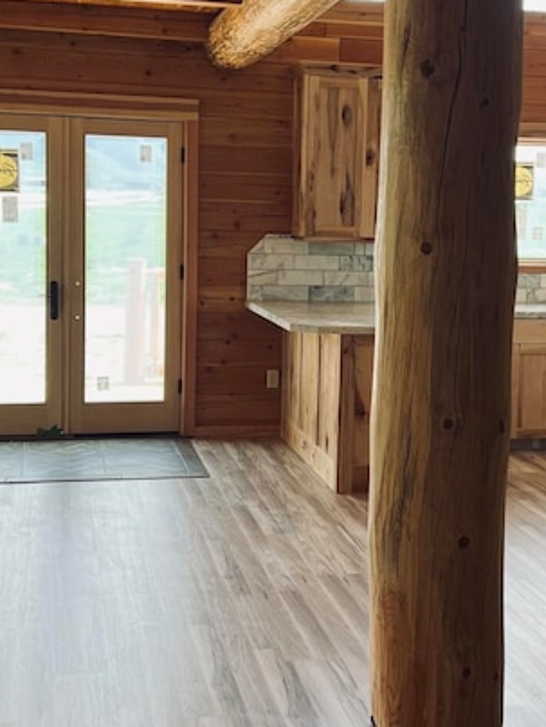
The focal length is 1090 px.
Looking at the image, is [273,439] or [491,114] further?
[273,439]

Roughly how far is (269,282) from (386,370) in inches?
172

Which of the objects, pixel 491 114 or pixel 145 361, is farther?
pixel 145 361

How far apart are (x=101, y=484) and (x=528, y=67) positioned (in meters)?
4.05

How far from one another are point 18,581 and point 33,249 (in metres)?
3.01

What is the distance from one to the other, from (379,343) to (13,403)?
457cm

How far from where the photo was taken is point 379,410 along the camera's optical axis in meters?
3.02

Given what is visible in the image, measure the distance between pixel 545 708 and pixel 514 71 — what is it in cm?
191

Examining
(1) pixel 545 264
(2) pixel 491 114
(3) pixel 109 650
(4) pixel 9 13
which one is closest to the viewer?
(2) pixel 491 114

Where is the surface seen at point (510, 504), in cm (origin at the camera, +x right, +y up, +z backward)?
(125, -74, -573)

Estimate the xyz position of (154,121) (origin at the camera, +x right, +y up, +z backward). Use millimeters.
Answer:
(-761, 1554, -7026)

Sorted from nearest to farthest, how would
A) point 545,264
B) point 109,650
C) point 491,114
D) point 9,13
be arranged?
point 491,114 → point 109,650 → point 9,13 → point 545,264

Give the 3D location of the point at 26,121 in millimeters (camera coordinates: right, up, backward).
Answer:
(-1538, 1512, -6877)

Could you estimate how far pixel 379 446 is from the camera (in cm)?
303

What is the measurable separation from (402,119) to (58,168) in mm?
4440

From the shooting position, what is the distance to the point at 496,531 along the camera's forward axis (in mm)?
2997

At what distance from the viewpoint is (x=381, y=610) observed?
3.06m

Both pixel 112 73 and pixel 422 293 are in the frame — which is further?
pixel 112 73

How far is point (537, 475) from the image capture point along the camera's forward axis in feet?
20.9

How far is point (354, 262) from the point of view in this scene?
734 cm

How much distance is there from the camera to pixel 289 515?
547 centimetres

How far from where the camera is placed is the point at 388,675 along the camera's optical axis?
3061 mm

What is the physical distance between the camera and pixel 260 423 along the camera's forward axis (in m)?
7.41
